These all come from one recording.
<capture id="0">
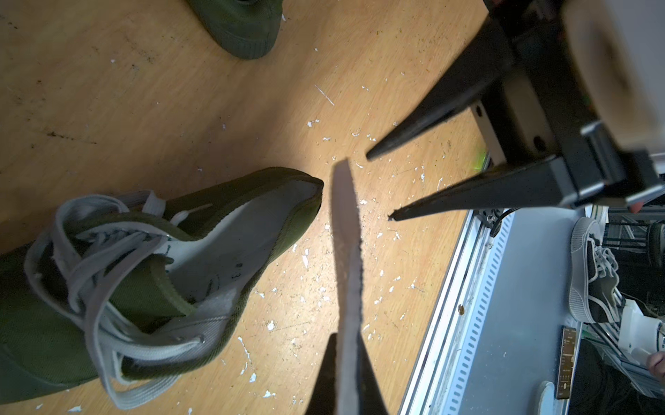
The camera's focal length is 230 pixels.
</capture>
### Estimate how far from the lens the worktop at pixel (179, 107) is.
22.2cm

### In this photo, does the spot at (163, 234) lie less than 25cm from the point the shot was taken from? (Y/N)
Y

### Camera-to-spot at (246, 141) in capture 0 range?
24.9cm

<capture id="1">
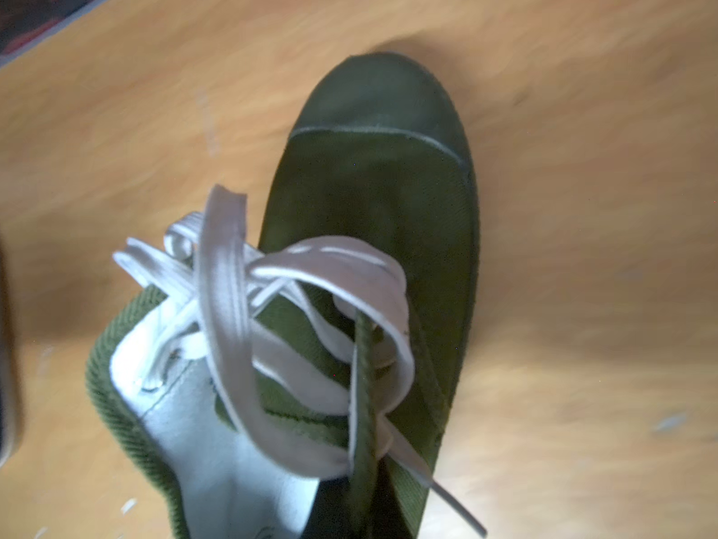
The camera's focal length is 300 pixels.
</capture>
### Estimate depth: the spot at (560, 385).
13.5cm

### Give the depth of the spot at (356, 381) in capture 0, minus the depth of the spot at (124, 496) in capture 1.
-13.5cm

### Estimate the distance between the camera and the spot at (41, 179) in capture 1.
26.4cm

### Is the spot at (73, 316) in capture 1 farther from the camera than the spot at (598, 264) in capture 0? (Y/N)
N

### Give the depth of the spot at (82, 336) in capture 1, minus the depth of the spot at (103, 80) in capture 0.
3.0cm

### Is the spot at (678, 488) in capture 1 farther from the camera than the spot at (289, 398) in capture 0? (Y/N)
N

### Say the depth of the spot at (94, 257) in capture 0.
12.4cm

